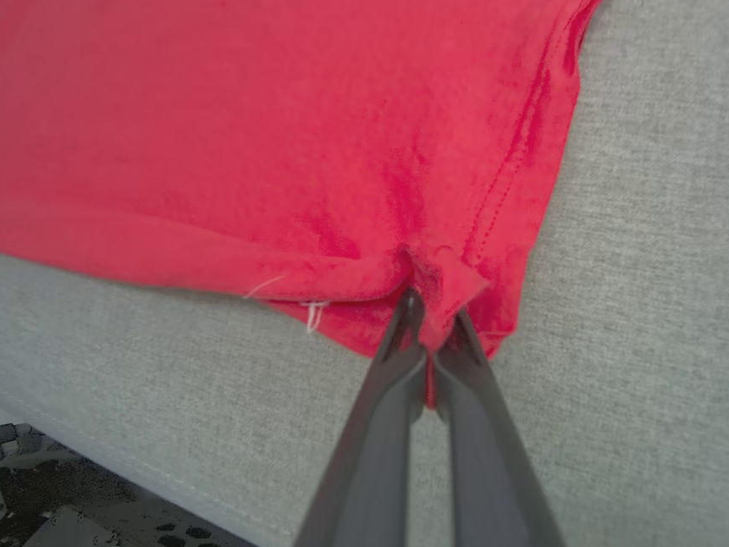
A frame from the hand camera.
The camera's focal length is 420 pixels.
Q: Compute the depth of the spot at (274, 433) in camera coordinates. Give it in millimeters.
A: The z-distance from the camera to the spot at (274, 433) is 152 millimeters.
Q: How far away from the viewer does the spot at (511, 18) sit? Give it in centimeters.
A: In this image, the depth of the spot at (511, 18) is roughly 14 centimeters.
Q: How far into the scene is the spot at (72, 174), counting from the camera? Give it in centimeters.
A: The spot at (72, 174) lies at roughly 21 centimeters from the camera.
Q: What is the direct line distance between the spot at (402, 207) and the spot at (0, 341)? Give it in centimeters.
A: The distance of the spot at (402, 207) from the spot at (0, 341) is about 20 centimeters.
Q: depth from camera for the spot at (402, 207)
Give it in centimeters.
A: From where the picture was taken, the spot at (402, 207) is about 14 centimeters away.
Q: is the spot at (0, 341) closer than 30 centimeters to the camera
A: yes
